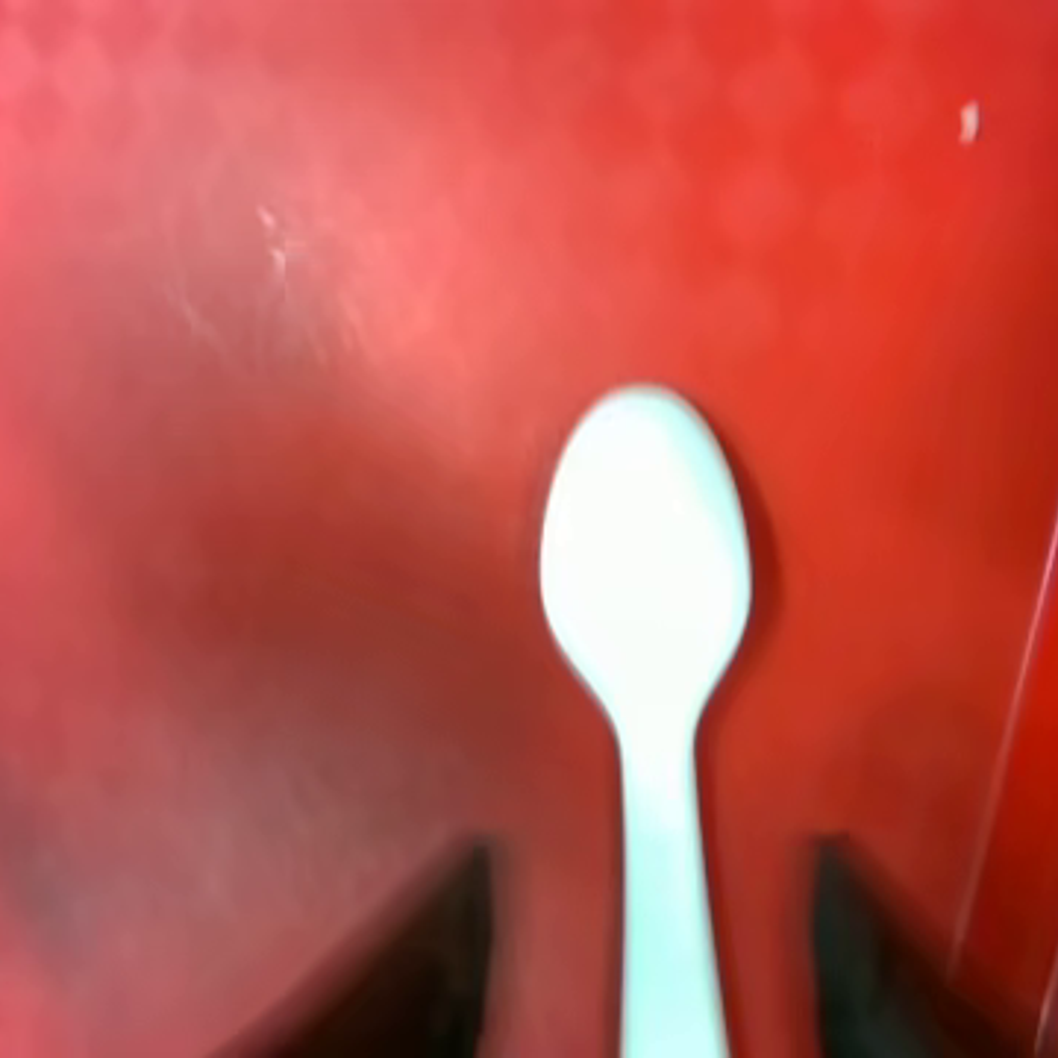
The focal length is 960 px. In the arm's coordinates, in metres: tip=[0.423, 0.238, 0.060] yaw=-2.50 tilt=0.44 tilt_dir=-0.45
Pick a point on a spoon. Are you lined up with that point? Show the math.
Spoon: at (645, 568)
Spot straight below the gripper: (735, 721)
Gap right in the image ≈ -0.013 m
Gap up in the image ≈ 0.026 m
Image right, in the arm's axes = (cos(yaw), sin(yaw)) = (cos(-2.50), sin(-2.50)) = (-0.801, -0.598)
Image up, in the arm's axes = (-sin(yaw), cos(yaw)) = (0.598, -0.801)
Move = gap right × image right + gap up × image up = -0.013 × (-0.801, -0.598) + 0.026 × (0.598, -0.801) = (0.026, -0.013) m
New position = tip + move = (0.423, 0.238) + (0.026, -0.013) = (0.449, 0.225) m
Length of the move = √(0.026² + (-0.013)²) = 0.029 m
Lined up (within 0.02 m)? 0.029 ≥ 0.02, so no
